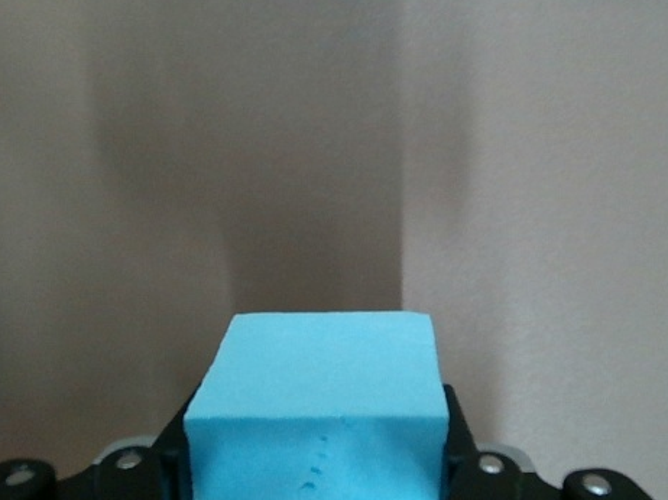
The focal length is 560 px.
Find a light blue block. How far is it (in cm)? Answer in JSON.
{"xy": [317, 416], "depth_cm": 12.0}
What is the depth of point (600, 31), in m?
0.21
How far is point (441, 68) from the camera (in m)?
0.21
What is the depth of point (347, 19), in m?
0.21
